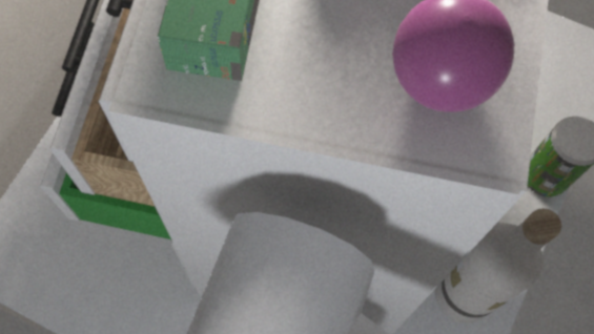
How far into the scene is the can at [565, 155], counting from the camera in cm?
Close to 88 cm.
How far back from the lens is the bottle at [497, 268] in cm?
I'd estimate 73 cm.
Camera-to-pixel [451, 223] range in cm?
48 cm, roughly.
